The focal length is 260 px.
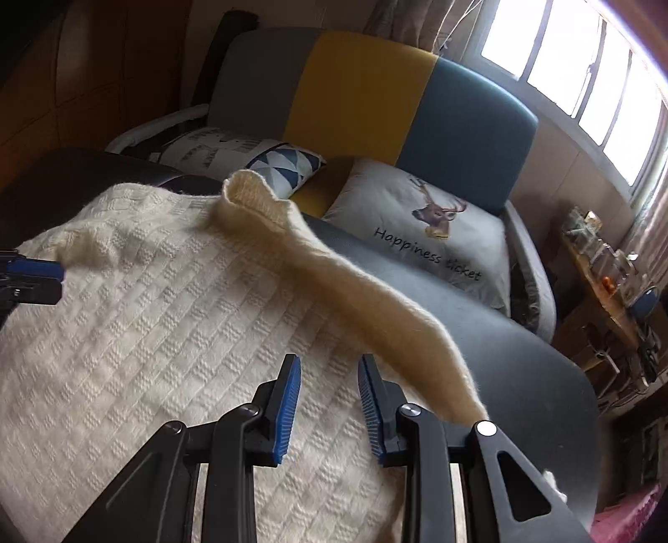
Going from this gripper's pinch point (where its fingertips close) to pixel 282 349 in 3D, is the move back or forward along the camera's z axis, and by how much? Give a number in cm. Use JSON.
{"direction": "forward", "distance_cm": 6.5}

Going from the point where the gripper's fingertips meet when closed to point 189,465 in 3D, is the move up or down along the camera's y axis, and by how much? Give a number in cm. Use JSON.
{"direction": "down", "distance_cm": 2.1}

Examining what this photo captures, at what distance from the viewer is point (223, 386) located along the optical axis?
0.17m

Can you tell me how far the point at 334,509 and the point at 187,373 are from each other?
14.1 cm

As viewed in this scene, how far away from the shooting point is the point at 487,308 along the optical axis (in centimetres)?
29.9

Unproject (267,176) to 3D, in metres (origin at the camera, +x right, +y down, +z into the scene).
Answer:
(-0.148, -0.281, 0.572)

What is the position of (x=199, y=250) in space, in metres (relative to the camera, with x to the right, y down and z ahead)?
(-0.128, -0.041, 0.232)

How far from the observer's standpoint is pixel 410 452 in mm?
64

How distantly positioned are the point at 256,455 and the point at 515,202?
3.871ft

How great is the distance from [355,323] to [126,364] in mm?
194

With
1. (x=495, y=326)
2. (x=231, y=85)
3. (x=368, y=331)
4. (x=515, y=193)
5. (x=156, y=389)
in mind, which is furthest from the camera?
(x=515, y=193)

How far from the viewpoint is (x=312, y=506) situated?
0.12 m

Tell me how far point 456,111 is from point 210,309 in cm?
78.3

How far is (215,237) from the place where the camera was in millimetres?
249

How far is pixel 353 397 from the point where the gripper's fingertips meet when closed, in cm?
6.6

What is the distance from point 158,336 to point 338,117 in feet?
2.50

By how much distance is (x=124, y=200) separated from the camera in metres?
0.22

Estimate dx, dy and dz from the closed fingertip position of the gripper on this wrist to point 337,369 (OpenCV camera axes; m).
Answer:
(0.006, 0.023, 0.062)

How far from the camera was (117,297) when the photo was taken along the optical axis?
0.583ft

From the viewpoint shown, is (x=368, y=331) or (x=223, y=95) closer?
(x=368, y=331)

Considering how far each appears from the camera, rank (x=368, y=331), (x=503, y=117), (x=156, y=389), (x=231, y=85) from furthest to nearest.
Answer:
(x=231, y=85) > (x=503, y=117) > (x=368, y=331) > (x=156, y=389)

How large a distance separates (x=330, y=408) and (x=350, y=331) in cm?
6.9

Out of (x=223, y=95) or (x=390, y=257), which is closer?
(x=390, y=257)

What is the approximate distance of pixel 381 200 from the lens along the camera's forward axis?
1.859ft

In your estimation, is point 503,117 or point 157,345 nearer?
point 157,345

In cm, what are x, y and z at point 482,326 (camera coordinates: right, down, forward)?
(19.1, 4.3, 27.4)

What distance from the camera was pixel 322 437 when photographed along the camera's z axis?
15.7 cm
